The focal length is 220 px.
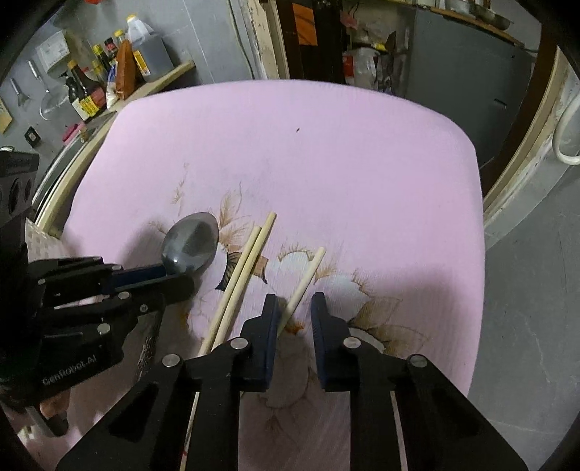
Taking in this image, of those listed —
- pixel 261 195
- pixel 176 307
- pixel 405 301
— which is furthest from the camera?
pixel 261 195

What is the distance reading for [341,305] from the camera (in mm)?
121

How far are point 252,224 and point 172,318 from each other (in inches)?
3.46

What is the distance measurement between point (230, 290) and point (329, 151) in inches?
5.02

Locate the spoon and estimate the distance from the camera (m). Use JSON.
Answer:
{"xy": [189, 246], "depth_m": 0.139}

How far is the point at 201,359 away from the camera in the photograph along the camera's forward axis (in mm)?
69

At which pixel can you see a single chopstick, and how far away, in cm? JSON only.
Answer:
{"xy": [303, 283], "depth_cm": 13.0}

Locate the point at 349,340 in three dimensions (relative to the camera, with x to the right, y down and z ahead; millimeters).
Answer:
(23, 38, 80)

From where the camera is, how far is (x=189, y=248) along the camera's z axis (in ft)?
0.454

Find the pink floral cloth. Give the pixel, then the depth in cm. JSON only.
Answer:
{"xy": [325, 145], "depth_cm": 16.8}

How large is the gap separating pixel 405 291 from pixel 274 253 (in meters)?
0.085

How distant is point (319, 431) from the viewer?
3.47 inches

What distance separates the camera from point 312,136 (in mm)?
174

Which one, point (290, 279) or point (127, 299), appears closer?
point (127, 299)

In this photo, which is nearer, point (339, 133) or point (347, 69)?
point (339, 133)

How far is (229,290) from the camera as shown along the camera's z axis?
5.33 inches

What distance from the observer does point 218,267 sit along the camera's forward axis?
0.472ft

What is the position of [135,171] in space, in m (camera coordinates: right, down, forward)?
(-0.184, -0.086, 0.204)

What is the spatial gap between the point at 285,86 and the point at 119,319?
0.253 metres

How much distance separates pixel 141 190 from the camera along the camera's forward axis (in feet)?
0.631
